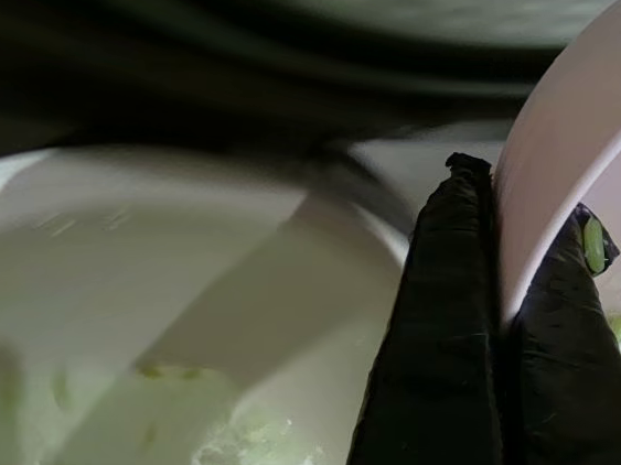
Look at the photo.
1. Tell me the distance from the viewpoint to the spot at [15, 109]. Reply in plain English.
The distance from the camera to the spot at [15, 109] is 7.1 inches.
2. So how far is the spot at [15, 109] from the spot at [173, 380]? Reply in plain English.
The estimated distance from the spot at [173, 380] to the spot at [15, 109] is 3.6 inches.
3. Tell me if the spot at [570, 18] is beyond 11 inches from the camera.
no
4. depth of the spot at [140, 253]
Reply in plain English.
The distance from the camera to the spot at [140, 253] is 7.7 inches.
